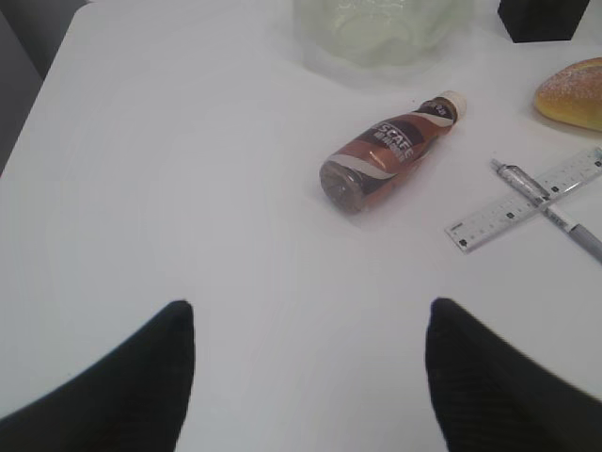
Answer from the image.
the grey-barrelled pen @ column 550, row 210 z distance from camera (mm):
412
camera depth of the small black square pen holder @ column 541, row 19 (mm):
547
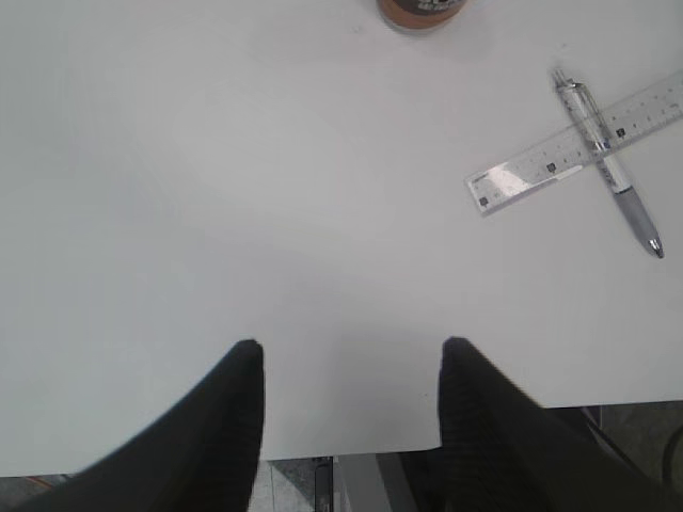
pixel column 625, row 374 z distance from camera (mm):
373
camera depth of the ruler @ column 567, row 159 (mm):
356
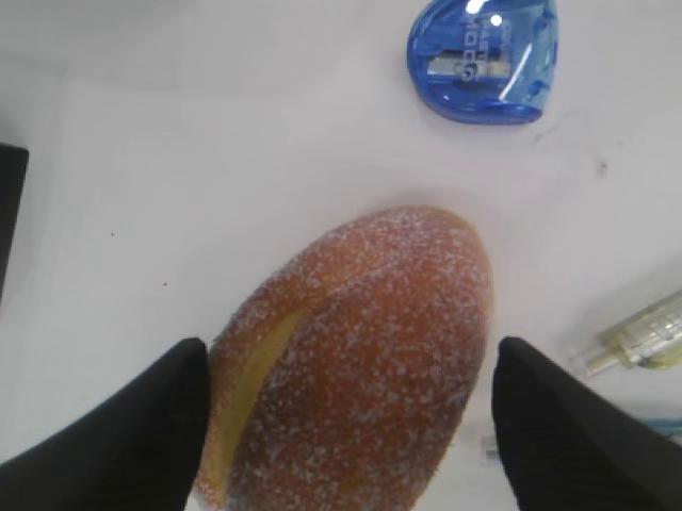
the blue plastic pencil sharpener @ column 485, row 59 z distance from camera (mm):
137
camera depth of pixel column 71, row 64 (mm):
187
